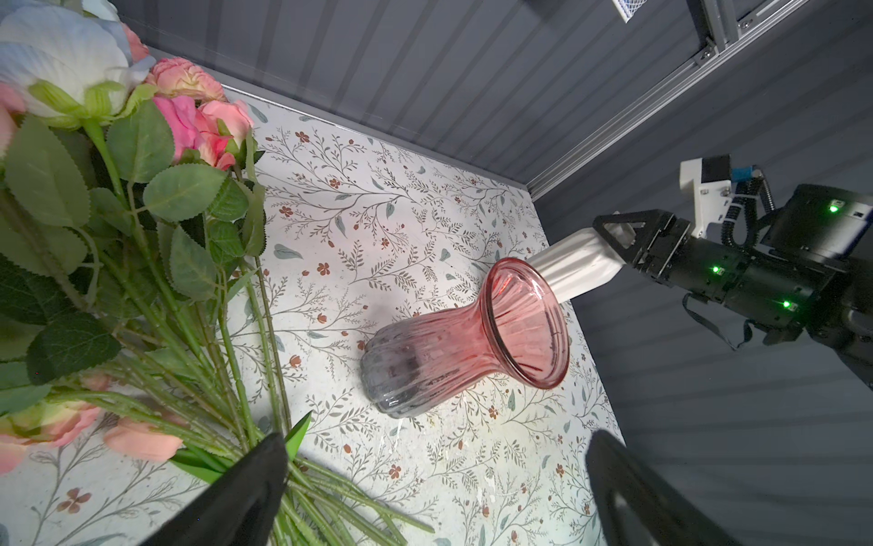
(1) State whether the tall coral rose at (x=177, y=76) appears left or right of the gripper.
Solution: left
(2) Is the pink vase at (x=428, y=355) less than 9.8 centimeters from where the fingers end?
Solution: no
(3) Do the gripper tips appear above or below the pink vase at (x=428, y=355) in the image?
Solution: below
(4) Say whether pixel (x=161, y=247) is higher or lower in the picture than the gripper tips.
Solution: higher
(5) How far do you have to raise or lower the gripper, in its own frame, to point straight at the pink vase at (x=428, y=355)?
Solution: 10 centimeters down
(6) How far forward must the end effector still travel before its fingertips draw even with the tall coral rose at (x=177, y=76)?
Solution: ~29 centimeters
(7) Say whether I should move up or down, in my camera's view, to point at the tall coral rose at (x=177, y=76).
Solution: up
